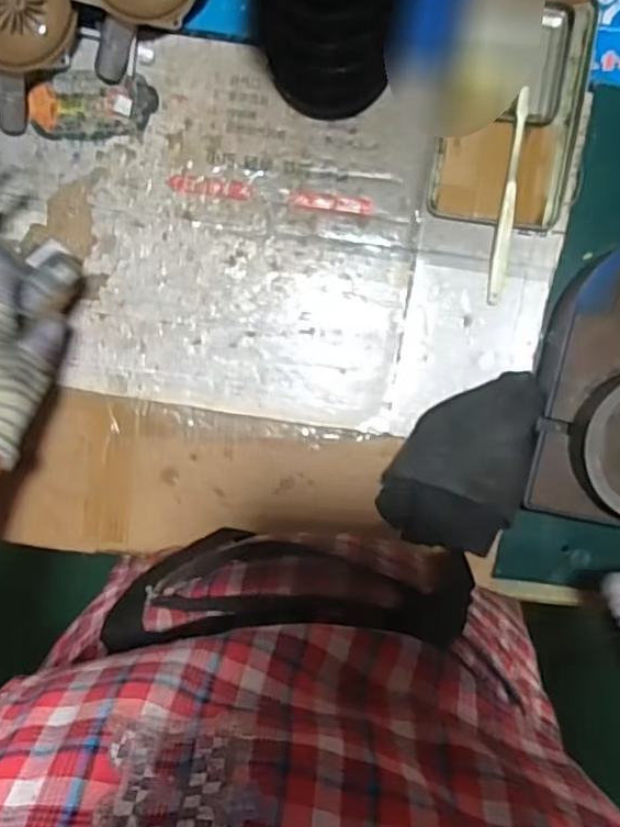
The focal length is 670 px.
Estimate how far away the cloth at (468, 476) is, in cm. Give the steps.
Edges: (485, 382), (485, 557)
Physical span ≈ 15.4 cm
Span in pixels = 557 − 382 = 175 px
Depth = focal length × physical span ÷ span in pixels = 670 × 15.4 ÷ 175 = 59.0 cm
